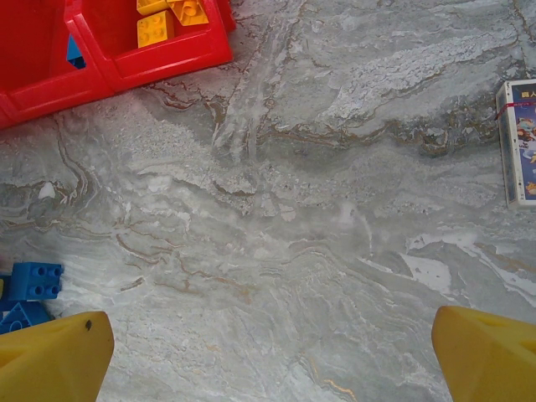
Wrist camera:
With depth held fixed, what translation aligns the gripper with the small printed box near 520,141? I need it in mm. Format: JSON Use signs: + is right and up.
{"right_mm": 166, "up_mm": 16}
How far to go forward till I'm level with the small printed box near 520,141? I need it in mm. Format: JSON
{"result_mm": 140}
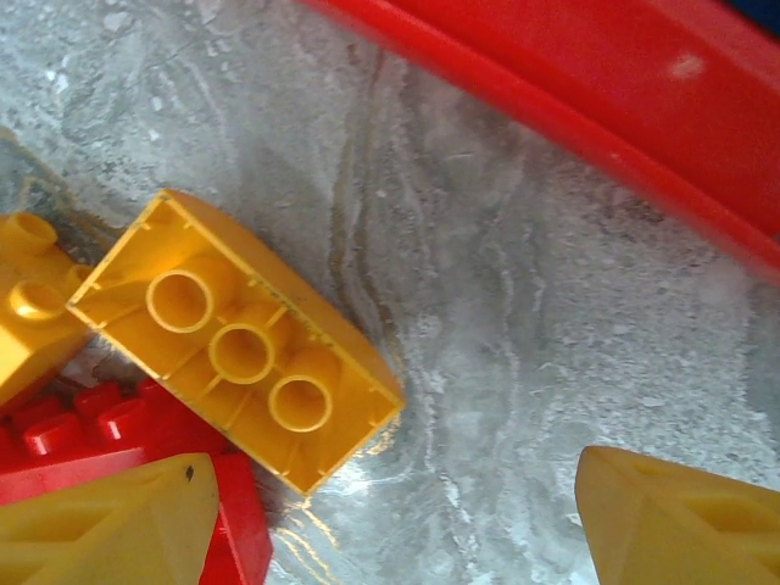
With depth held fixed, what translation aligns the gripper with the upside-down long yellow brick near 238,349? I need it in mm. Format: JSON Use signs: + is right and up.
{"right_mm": -33, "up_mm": 18}
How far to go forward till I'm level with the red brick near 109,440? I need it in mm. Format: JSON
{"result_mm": 5}
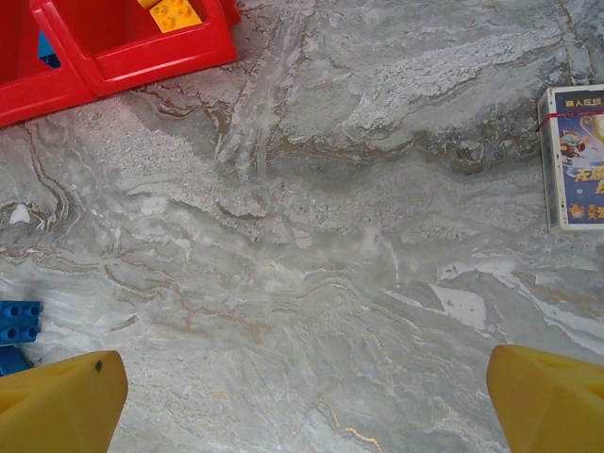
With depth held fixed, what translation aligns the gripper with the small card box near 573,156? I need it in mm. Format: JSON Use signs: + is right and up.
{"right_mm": 157, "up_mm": 19}
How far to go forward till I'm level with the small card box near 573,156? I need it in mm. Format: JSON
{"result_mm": 140}
